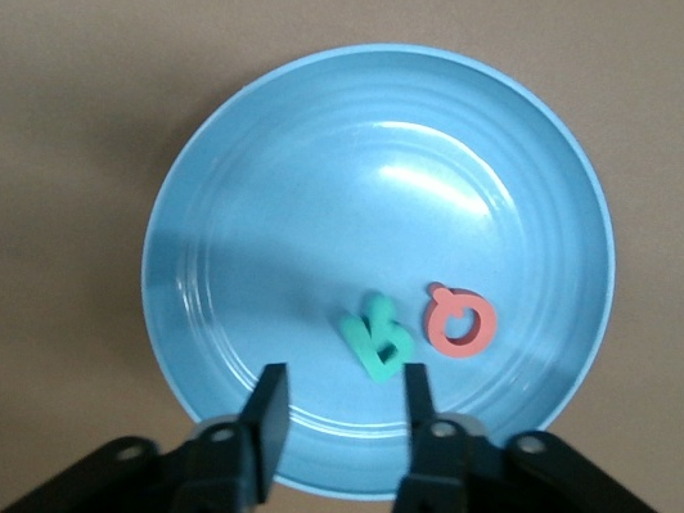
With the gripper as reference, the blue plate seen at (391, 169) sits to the right.
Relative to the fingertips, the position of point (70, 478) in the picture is lower.
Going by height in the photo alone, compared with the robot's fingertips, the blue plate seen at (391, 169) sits higher.
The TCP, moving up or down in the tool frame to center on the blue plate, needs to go 6.9 centimeters up.
